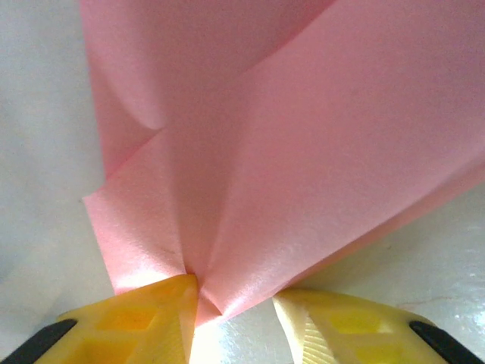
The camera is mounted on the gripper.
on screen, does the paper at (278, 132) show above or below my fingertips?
Above
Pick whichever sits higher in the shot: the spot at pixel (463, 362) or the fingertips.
The fingertips
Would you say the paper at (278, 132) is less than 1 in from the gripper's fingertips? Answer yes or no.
No
